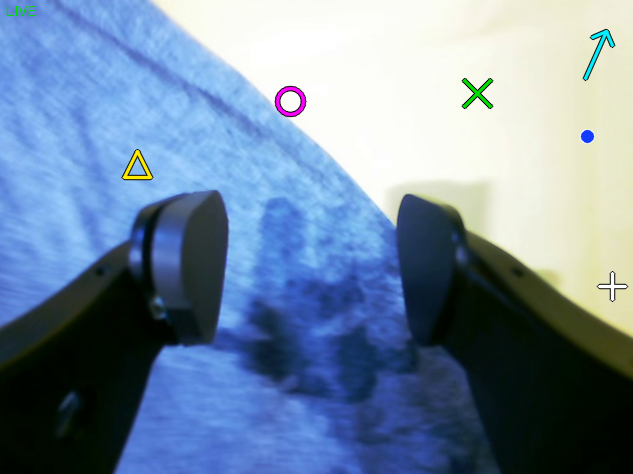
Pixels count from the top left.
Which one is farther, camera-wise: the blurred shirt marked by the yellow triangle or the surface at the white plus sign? the blurred shirt marked by the yellow triangle
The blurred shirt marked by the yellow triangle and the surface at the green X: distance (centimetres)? 15.0cm
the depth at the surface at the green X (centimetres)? 13.8cm
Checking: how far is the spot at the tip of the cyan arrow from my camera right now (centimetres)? 12.5cm
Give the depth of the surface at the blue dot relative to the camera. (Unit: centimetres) 13.2cm
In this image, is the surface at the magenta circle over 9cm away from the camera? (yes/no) yes
